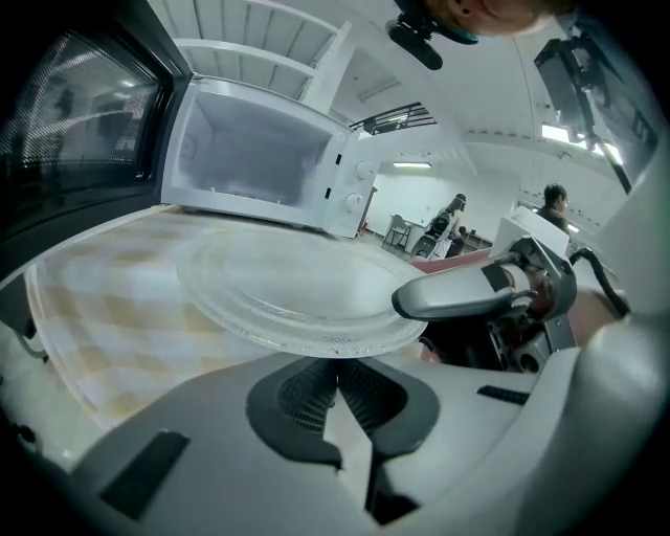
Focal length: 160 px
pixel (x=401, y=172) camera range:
383.8 cm
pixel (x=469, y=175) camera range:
261.0 cm
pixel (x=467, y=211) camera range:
276.3 cm
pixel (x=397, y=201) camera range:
402.2 cm
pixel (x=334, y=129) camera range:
26.7 cm
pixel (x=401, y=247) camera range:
378.0 cm
